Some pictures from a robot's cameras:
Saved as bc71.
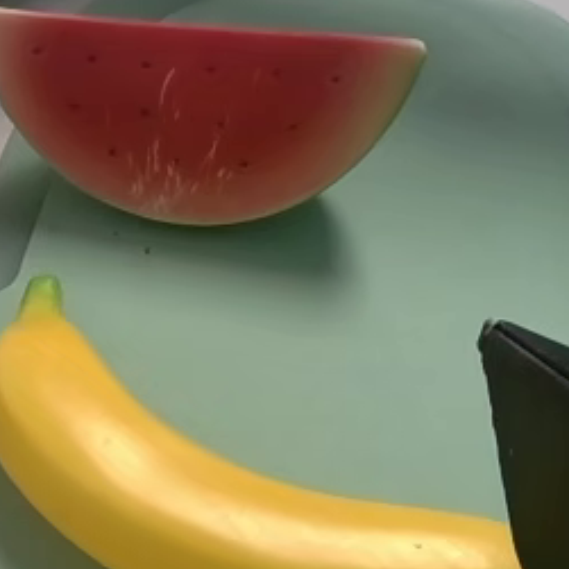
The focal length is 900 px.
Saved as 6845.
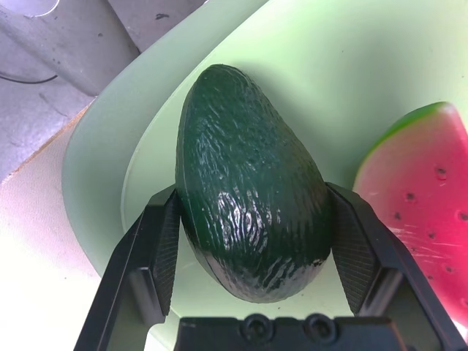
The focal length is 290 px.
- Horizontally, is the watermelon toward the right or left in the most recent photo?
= right
